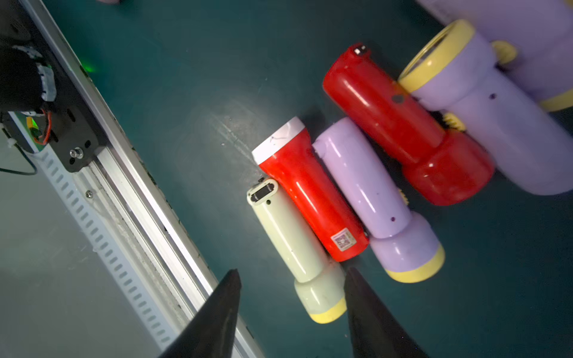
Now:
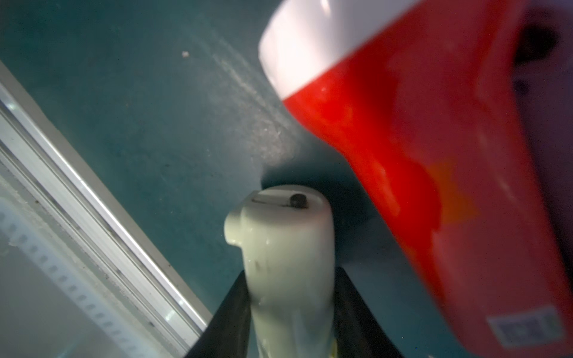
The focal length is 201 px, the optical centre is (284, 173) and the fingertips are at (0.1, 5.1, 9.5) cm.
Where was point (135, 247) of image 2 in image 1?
[179, 242]
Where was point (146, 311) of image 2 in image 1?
[177, 294]
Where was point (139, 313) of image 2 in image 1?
[172, 297]
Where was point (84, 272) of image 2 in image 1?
[140, 268]
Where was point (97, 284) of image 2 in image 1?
[147, 276]
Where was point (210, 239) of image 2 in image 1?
[225, 232]
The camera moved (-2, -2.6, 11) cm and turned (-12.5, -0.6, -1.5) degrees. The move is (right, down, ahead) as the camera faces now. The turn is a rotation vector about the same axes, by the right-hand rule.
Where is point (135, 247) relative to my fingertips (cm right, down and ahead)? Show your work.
Match in image 1: (179, 242)
Lens distortion: small
Without the rotation = (179, 242) rotated by (12.5, 0.6, 1.5) degrees = (185, 193)
Shift in y = 193 - 247 = -54 px
Pixels from centre = 193 - 173 = 20 px
Depth = (focal length × move down - pixels from centre × move ahead) / shift = (201 × (-2.6) - 20 × 11) / (-54) = (-522.6 - 220) / (-54) = -742.6 / (-54) = 13.8 cm
Right of the camera ≈ -10.3 cm
Down from the camera ≈ 4.7 cm
From the fingertips = (right, down, depth) - fingertips = (-10.3, 4.7, 13.8) - (0.1, 5.1, 9.5) = (-10.4, -0.4, 4.3) cm
Between the fingers? no
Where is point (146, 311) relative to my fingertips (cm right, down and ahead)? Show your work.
Match in image 1: (177, 294)
Lens distortion: small
Without the rotation = (177, 294) rotated by (12.5, 0.6, 1.5) degrees = (187, 238)
Shift in y = 238 - 311 = -73 px
Pixels from centre = 238 - 173 = 65 px
Depth = (focal length × move down - pixels from centre × move ahead) / shift = (201 × (-2.6) - 65 × 11) / (-73) = (-522.6 - 715) / (-73) = -1237.6 / (-73) = 17.0 cm
Right of the camera ≈ -11.8 cm
Down from the camera ≈ 10.9 cm
From the fingertips = (right, down, depth) - fingertips = (-11.8, 10.9, 17.0) - (0.1, 5.1, 9.5) = (-11.9, 5.8, 7.5) cm
Between the fingers? no
